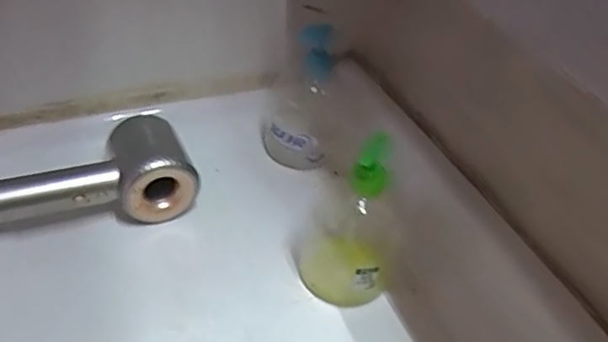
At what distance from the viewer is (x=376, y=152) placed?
0.45m

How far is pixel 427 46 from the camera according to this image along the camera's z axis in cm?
68.6

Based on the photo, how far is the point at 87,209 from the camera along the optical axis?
1.855 ft

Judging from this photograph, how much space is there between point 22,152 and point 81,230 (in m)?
0.12

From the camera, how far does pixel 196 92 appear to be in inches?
27.85

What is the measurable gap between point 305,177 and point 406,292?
0.18 meters

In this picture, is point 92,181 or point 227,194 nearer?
point 92,181

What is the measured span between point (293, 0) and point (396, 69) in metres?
0.15

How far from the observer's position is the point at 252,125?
0.67m

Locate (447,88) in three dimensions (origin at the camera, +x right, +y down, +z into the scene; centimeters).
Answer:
(17.0, -9.7, 70.3)

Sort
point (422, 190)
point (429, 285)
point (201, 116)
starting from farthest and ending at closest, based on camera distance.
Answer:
point (201, 116)
point (422, 190)
point (429, 285)

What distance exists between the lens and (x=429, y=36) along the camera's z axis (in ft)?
2.23

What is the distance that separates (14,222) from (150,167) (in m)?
0.14

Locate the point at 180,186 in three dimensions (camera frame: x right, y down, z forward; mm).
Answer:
(-119, 15, 572)

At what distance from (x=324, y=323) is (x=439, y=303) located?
0.10 m

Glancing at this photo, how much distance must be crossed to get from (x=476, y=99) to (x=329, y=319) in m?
0.32

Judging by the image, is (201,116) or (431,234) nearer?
(431,234)

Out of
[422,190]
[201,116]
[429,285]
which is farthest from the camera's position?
[201,116]

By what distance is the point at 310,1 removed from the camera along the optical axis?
66.3 cm

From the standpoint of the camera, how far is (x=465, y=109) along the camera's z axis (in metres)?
0.70

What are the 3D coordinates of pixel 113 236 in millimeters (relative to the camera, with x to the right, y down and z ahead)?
(-185, 63, 576)

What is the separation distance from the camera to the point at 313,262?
1.781 ft

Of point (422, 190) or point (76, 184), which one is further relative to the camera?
point (422, 190)
